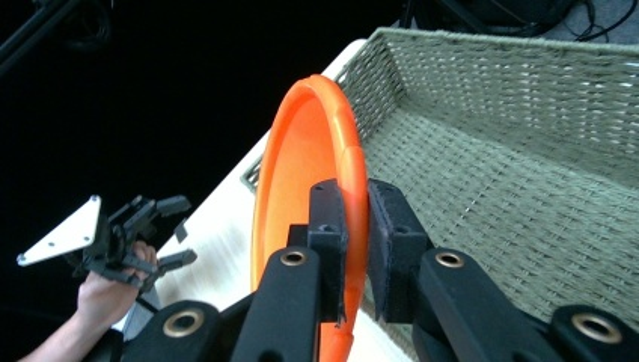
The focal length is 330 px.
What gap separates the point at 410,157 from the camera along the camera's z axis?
41.8cm

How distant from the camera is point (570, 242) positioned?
0.28m

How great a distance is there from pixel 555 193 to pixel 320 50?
3.901 ft

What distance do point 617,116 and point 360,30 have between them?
130.1 centimetres

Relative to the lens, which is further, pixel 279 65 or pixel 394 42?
pixel 279 65

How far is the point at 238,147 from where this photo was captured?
128.5 cm

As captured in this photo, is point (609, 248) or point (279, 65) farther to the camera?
point (279, 65)

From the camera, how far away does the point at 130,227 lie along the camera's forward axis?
0.43 m

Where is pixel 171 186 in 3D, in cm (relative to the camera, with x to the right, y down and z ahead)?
(-53.5, 1.5, 118.5)

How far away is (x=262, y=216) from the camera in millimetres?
242

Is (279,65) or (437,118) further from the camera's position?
(279,65)

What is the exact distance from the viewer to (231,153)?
4.181 feet

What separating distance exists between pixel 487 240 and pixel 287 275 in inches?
12.08

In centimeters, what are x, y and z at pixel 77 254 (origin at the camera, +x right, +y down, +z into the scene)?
(-28.2, 8.4, 38.0)

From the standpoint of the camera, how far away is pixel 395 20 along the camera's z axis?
59.34 inches

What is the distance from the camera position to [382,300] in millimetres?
79

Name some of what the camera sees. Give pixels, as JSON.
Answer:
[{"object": "bowl", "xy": [302, 174]}]

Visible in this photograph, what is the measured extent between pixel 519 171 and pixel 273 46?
1081 millimetres
